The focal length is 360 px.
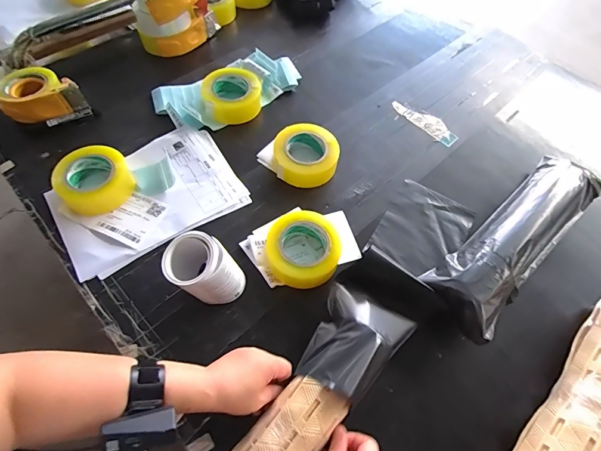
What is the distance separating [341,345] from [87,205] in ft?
1.637

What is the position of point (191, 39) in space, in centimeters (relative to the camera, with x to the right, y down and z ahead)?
(-26.8, -45.5, 88.5)

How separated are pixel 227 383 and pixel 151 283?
0.251 meters

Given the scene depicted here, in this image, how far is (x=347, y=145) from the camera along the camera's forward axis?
2.507 ft

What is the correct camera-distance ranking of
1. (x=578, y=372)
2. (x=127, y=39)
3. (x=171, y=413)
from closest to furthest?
1. (x=171, y=413)
2. (x=578, y=372)
3. (x=127, y=39)

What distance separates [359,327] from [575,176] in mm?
516

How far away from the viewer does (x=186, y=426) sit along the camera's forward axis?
501 mm

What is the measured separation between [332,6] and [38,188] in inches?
32.81

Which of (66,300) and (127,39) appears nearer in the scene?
(127,39)

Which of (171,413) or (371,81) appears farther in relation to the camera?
(371,81)

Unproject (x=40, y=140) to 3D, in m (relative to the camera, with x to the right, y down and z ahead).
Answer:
(-0.544, -0.178, 0.755)

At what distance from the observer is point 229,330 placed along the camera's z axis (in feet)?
1.842

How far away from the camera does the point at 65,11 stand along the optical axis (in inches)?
34.14

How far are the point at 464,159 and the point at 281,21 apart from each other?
60.4cm

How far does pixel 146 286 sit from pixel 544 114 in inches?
36.50

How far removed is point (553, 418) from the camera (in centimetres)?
47.4

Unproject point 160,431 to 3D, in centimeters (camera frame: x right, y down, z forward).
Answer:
(-13.9, 20.4, 35.9)

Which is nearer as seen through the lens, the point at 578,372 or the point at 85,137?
the point at 578,372

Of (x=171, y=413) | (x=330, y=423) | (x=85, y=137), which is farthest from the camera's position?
(x=85, y=137)

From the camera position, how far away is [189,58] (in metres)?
0.929

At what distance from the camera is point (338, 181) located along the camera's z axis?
2.335ft

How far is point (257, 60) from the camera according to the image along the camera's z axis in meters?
0.840

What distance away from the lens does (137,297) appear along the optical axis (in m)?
0.591
